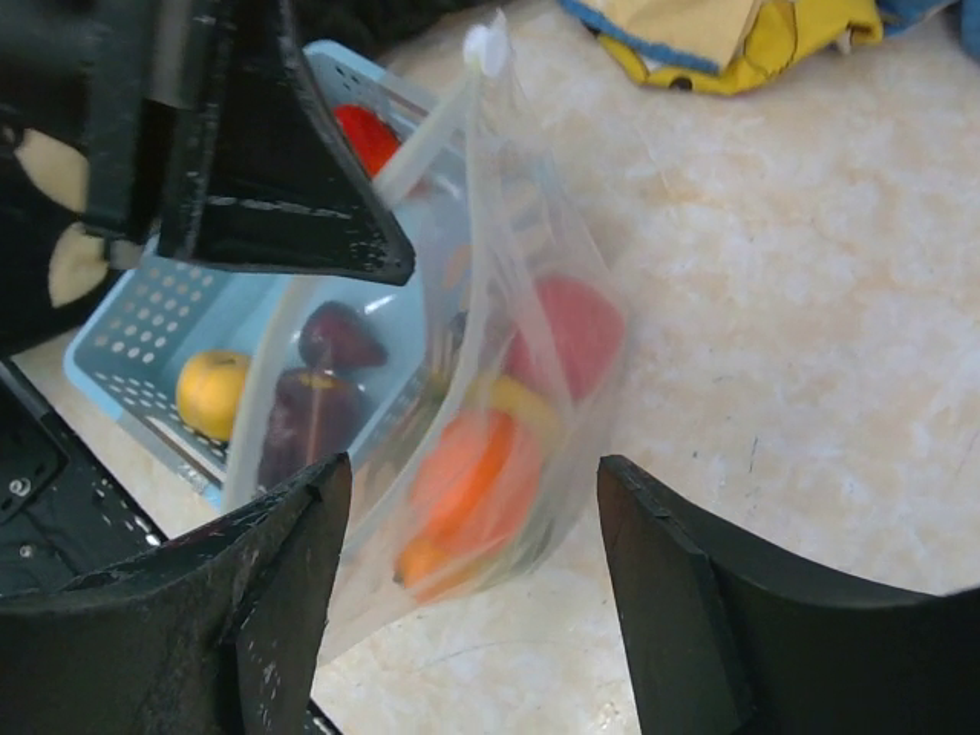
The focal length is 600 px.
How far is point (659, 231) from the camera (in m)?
0.452
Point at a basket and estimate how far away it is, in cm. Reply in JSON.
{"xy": [172, 310], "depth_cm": 44.9}
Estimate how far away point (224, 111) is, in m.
0.164
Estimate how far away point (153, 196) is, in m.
0.169
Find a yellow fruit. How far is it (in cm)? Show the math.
Location: (212, 375)
Opposite edges: (198, 431), (219, 351)
Apparent size = √((219 − 198)² + (431 − 351)²) = 83 px
Actual size ≈ 5.7 cm
Depth = focal length × actual size / apparent size = 600 × 5.7 / 83 = 41.2 cm
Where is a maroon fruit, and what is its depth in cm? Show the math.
Location: (339, 340)
Opposite edges: (343, 303), (343, 371)
Apparent size = 371 − 303 = 68 px
Actual size ≈ 5.0 cm
Depth = focal length × actual size / apparent size = 600 × 5.0 / 68 = 44.1 cm
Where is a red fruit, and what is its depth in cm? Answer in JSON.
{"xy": [372, 138], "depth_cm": 44.1}
